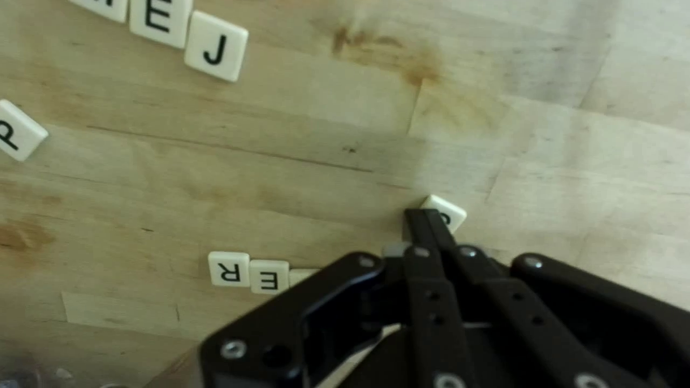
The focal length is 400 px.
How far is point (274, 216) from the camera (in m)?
0.18
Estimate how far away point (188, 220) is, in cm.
17.8
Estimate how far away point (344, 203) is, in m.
0.17
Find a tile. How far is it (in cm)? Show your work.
Position in the image: (214, 54)
Opposite edges: (189, 37), (243, 56)
Size in the image = sqrt((243 - 189)^2 + (56 - 37)^2) = 57 px
Actual size ≈ 1.9 cm
Depth = focal length * actual size / size in the image = 400 * 1.9 / 57 = 13.3 cm
